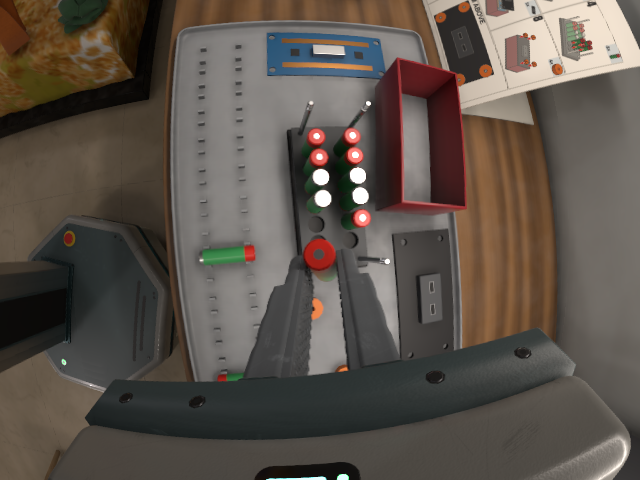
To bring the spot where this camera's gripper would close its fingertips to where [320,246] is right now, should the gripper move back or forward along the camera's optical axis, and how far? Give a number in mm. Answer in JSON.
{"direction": "back", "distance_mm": 31}

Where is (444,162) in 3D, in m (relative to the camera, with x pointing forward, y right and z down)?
(0.372, 0.158, -0.098)

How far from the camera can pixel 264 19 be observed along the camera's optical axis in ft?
1.24

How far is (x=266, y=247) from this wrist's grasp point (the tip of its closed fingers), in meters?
0.17

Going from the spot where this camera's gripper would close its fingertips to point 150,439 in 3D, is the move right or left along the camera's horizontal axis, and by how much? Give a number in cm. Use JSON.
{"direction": "left", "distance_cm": 4.2}

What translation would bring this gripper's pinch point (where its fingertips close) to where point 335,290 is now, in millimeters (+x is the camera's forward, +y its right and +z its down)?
(175, 16, 42)

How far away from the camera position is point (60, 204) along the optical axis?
970 millimetres

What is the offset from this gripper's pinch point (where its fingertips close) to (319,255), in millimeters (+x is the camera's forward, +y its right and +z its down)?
(-33, -3, -11)

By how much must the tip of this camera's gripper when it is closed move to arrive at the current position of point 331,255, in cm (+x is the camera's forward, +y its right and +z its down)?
(-3.3, 0.4, -1.1)

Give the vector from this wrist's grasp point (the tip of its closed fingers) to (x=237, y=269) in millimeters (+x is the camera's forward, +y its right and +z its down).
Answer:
(154, -99, 15)

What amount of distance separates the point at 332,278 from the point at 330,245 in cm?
5.5

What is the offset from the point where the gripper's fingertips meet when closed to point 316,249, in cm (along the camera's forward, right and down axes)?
(-3.2, -0.5, -1.4)

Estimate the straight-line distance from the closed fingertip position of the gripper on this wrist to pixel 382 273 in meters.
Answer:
0.20

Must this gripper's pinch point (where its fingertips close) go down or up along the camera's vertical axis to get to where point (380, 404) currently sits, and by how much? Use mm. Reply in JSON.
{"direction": "down", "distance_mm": 16}

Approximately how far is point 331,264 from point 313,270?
11mm

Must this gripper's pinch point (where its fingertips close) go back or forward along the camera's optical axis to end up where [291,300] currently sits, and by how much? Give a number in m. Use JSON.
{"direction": "back", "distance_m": 0.066}

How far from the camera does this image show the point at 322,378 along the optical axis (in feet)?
0.24

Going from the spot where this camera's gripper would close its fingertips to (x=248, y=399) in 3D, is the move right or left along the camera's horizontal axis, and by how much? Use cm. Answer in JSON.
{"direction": "left", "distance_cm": 2.0}

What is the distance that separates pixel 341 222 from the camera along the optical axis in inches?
14.29
